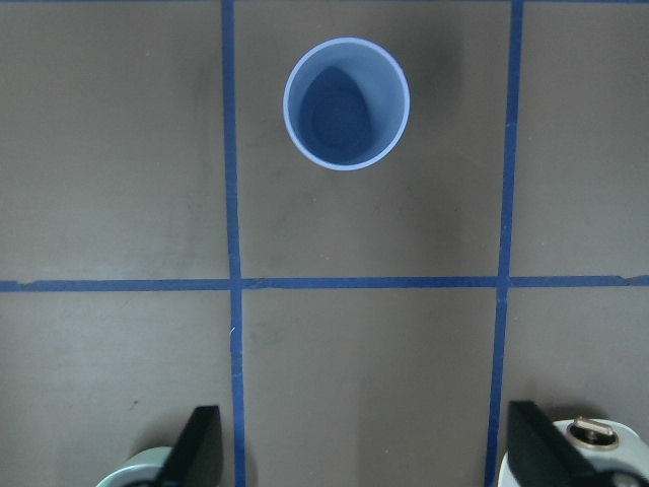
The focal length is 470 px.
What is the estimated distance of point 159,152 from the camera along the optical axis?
0.399m

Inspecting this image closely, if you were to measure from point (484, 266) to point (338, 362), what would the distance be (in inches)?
6.21

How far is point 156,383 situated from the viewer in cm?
43.2

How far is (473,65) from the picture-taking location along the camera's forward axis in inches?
15.45

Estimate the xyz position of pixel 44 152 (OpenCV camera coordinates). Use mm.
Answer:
(-239, -77, 398)

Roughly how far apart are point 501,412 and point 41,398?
0.428m

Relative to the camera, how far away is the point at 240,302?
0.422 m

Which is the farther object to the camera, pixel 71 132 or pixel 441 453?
pixel 441 453

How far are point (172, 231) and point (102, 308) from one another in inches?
3.76

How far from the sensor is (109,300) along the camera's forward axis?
0.419 metres

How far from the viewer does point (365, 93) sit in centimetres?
37.8

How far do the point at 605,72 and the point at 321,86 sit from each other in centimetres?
23.9

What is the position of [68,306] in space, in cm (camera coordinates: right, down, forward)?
(-23.0, 5.6, 41.9)

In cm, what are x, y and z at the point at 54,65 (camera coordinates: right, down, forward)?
(-22.4, -14.7, 38.7)

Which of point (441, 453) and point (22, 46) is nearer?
point (22, 46)

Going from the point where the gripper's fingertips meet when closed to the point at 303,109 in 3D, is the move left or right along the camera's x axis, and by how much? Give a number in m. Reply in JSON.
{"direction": "left", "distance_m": 0.030}

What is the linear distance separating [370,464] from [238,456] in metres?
0.125

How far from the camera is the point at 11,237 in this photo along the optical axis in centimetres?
40.9

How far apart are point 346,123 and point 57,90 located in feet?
0.792

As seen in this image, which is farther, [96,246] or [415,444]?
[415,444]

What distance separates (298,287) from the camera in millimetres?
421

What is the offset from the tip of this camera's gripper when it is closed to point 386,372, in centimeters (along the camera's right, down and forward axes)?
(4.4, 6.1, 27.5)

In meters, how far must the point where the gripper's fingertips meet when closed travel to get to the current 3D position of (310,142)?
0.253

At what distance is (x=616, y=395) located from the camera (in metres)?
0.442

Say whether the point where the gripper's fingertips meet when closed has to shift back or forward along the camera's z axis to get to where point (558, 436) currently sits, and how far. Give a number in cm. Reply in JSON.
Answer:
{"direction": "back", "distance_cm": 3.9}
